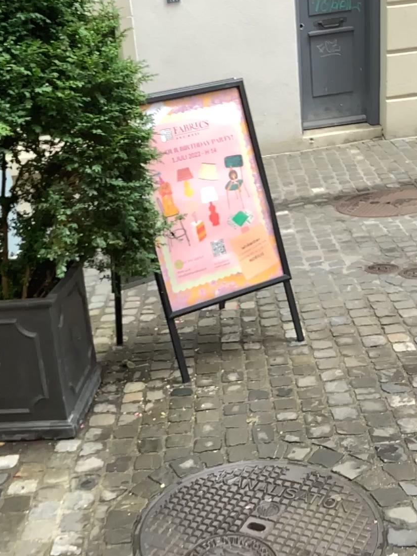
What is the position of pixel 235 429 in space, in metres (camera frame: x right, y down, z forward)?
(0.10, 0.54, 2.87)

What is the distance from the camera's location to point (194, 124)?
3387mm

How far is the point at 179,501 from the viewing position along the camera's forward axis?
8.18 ft

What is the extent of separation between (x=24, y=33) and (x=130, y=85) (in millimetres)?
401

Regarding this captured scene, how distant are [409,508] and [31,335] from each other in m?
1.39

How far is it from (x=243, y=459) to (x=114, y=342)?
1.18m

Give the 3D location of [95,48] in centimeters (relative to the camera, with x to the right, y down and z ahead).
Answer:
(-38, -77, 273)

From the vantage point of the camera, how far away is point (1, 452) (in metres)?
2.87

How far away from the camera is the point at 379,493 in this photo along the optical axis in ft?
7.92

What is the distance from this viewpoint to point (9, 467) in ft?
9.06

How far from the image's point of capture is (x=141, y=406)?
3.11m

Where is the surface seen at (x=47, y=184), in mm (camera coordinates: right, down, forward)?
(-597, -346, 2973)

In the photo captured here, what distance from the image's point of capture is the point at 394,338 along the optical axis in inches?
135

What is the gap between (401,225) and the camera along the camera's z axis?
5.03 metres

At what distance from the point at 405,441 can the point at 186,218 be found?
1269 millimetres

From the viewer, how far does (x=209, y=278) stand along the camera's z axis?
10.9 feet
